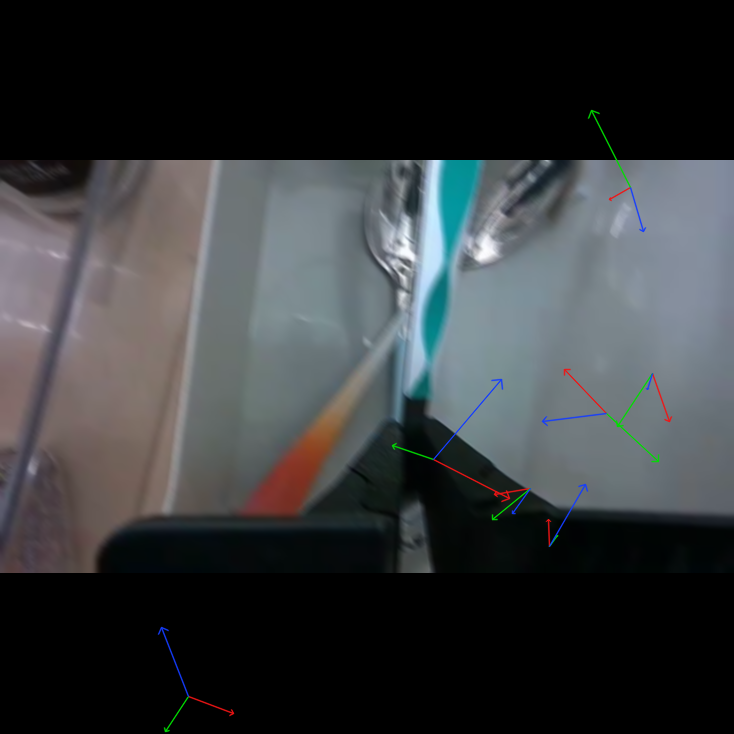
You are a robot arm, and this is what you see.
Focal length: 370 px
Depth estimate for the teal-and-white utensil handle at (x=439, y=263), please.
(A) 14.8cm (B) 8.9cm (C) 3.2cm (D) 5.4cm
B
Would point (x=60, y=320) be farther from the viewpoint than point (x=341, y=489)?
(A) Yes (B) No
A
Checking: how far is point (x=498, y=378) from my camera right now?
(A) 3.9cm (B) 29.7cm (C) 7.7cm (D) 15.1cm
D
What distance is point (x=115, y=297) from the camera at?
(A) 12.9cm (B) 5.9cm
A
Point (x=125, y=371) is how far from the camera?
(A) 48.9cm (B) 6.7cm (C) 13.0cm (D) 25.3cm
C
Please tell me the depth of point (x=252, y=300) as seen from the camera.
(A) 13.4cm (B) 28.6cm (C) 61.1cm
A
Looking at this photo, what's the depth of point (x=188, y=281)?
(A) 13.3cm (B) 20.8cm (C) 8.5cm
A
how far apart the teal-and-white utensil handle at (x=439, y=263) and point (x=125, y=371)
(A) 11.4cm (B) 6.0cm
A
